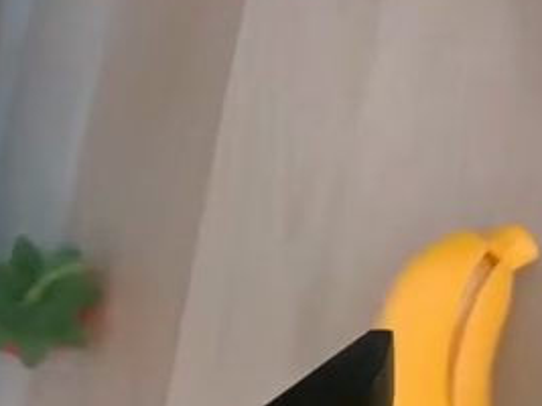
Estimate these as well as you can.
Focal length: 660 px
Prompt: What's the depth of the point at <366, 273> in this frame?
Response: Roughly 20.1 cm from the viewpoint.

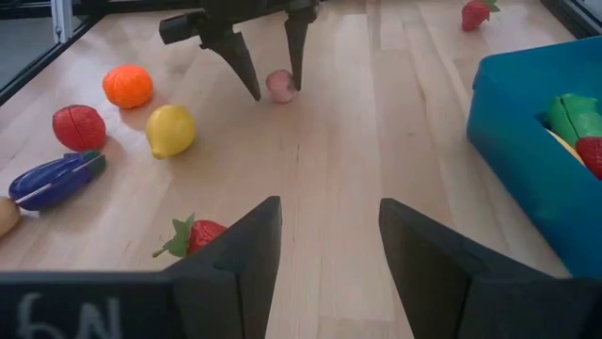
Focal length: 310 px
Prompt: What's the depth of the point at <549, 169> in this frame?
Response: Roughly 19.2 cm from the viewpoint.

